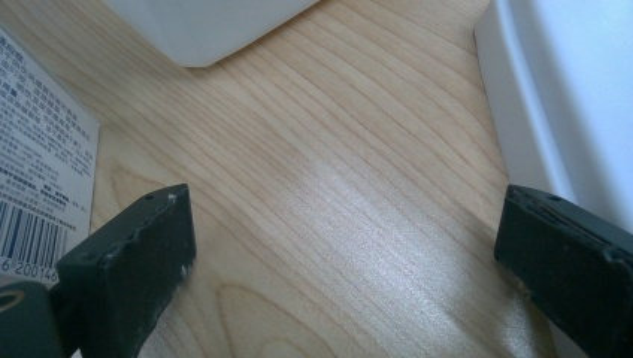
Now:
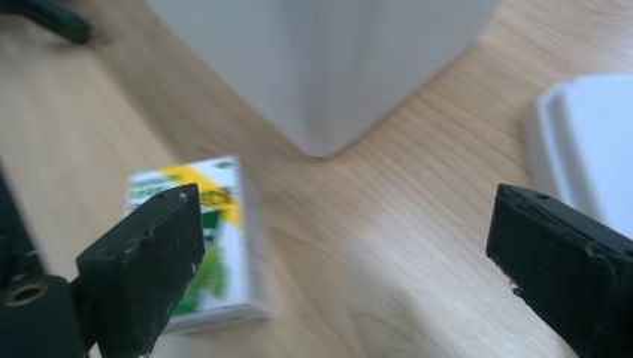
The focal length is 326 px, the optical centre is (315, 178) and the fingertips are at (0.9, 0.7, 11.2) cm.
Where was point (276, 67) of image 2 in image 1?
out of view
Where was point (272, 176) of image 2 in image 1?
[126, 96]
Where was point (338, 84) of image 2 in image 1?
out of view
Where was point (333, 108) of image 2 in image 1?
out of view
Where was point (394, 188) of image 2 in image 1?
[299, 109]
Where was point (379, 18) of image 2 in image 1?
out of view
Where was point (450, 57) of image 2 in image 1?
out of view
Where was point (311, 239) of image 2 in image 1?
[168, 178]
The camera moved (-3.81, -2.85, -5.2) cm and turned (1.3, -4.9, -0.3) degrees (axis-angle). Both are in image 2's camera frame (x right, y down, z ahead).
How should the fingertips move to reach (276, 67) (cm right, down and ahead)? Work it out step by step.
In image 1: out of view, so can't triangulate
Estimated depth ≈ 13.7 cm
Right of the camera = (x - centre x) · depth / focal length = (276 - 315) · 13.7 / 326 = -1.6 cm
Down from the camera = (y - centre y) · depth / focal length = (67 - 178) · 13.7 / 326 = -4.7 cm
From the fingertips = (right, down, depth) - fingertips = (-1.6, -4.7, 13.7) - (0.9, 0.7, 11.2) = (-2.5, -5.4, 2.5) cm
Would closing now pinch that exact spot? no
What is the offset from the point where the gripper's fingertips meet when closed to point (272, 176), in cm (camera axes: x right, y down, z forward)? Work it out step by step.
In image 1: (126, 96)
Lens distortion: small
With the camera's turn undone = (126, 96) rotated by (-1.3, 4.9, 0.3) degrees = (163, 106)
Disparity in x = 163 - 272 = -109 px
Pixels from centre = 163 - 315 = -152 px
Depth = (focal length · move right - pixels from centre · move ahead) / disparity = (326 · (-3.81) - (-152) · (-5.2)) / (-109) = (-1242.06 - 790.4) / (-109) = -2032.46 / (-109) = 18.6 cm
Right of the camera = (x - centre x) · depth / focal length = (272 - 315) · 18.6 / 326 = -2.5 cm
Down from the camera = (y - centre y) · depth / focal length = (176 - 178) · 18.6 / 326 = -0.1 cm
From the fingertips = (right, down, depth) - fingertips = (-2.5, -0.1, 18.6) - (0.9, 0.7, 11.2) = (-3.4, -0.8, 7.4) cm
Would closing now pinch that exact spot? no
